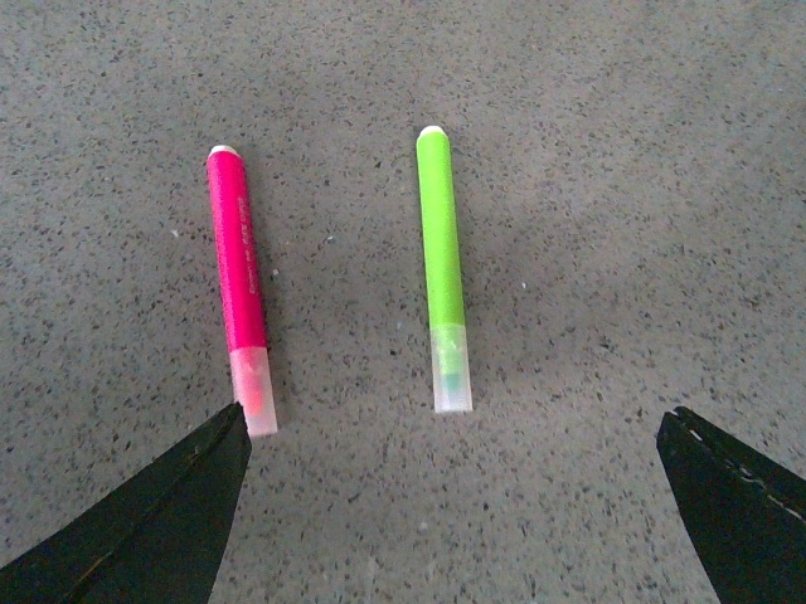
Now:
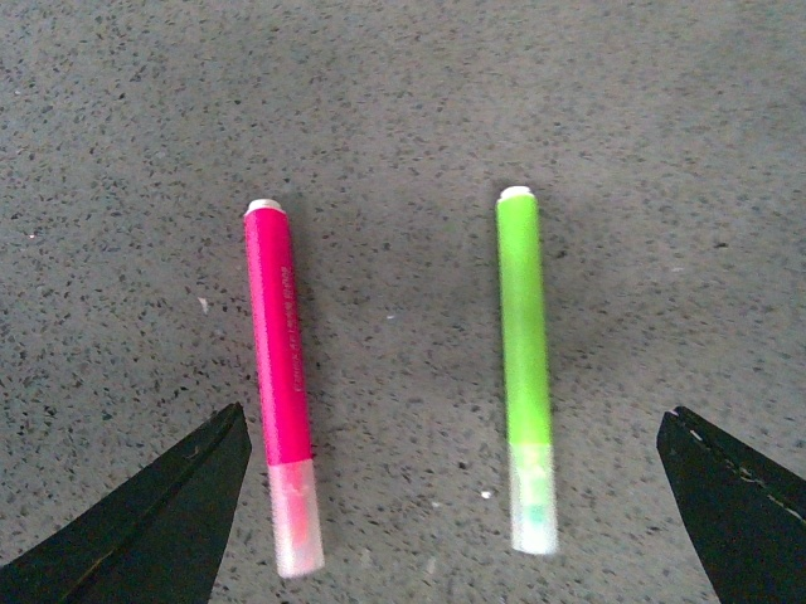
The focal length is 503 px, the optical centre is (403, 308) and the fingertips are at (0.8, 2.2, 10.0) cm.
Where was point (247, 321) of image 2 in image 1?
[211, 246]
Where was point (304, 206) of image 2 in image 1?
[257, 155]
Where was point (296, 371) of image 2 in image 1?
[251, 276]
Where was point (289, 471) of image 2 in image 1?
[245, 353]
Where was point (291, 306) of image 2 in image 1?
[246, 228]
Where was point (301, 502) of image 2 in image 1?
[257, 380]
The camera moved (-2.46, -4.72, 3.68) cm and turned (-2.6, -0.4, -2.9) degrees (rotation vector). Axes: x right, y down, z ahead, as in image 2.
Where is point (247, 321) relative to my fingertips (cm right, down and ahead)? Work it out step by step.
In image 1: (211, 246)
Lens distortion: small
Corrected for the turn = (211, 246) rotated by (2.6, 0.4, 2.9) degrees = (218, 213)
Shift in y = 213 − 321 = -108 px
Pixels from centre = 213 − 308 = -95 px
Depth = (focal length × move down − pixels from centre × move ahead) / shift = (503 × (-4.72) − (-95) × 3.68) / (-108) = (-2374.16 − (-349.6)) / (-108) = -2024.56 / (-108) = 18.7 cm
Right of the camera = (x − centre x) × depth / focal length = (247 − 403) × 18.7 / 503 = -5.8 cm
Down from the camera = (y − centre y) × depth / focal length = (321 − 308) × 18.7 / 503 = 0.5 cm
Offset = (right, down, depth) − fingertips = (-5.8, 0.5, 18.7) − (0.8, 2.2, 10.0) = (-6.6, -1.7, 8.7) cm
Between the fingers? no
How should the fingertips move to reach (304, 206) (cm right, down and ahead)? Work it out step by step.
In image 1: (257, 155)
Lens distortion: small
Corrected for the turn = (257, 155) rotated by (2.6, 0.4, 2.9) degrees = (267, 123)
Shift in y = 123 − 206 = -83 px
Pixels from centre = 123 − 308 = -185 px
Depth = (focal length × move down − pixels from centre × move ahead) / shift = (503 × (-4.72) − (-185) × 3.68) / (-83) = (-2374.16 − (-680.8)) / (-83) = -1693.36 / (-83) = 20.4 cm
Right of the camera = (x − centre x) × depth / focal length = (304 − 403) × 20.4 / 503 = -4.0 cm
Down from the camera = (y − centre y) × depth / focal length = (206 − 308) × 20.4 / 503 = -4.1 cm
Offset = (right, down, depth) − fingertips = (-4.0, -4.1, 20.4) − (0.8, 2.2, 10.0) = (-4.8, -6.3, 10.4) cm
Between the fingers? no
